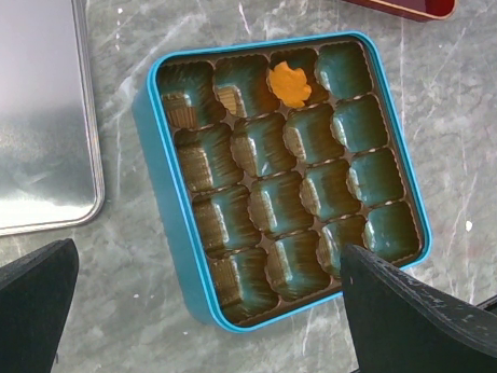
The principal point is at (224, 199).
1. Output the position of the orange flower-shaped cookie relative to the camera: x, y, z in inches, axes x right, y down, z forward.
(2.0, -3.3, 13.8)
